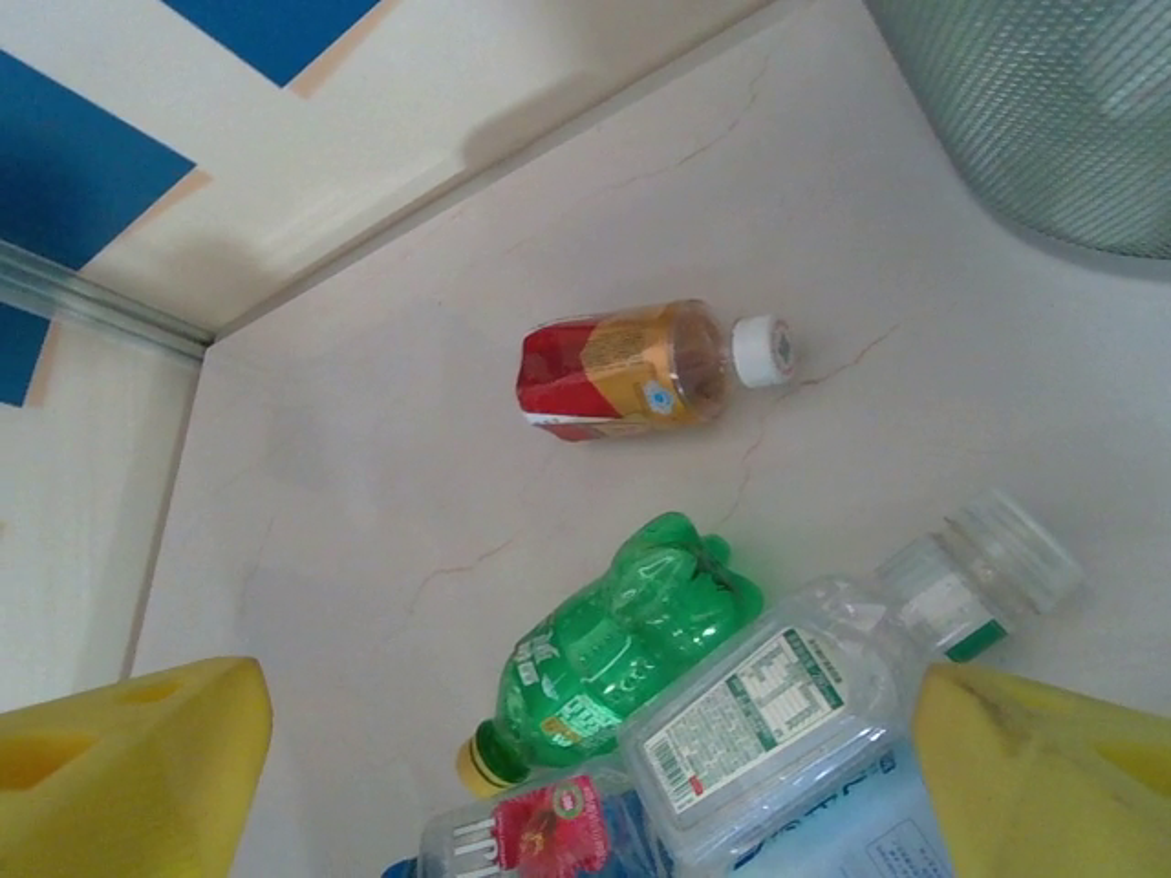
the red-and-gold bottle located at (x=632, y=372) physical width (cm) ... 5.7
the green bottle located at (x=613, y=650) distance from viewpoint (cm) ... 28.2
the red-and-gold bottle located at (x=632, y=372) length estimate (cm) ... 13.3
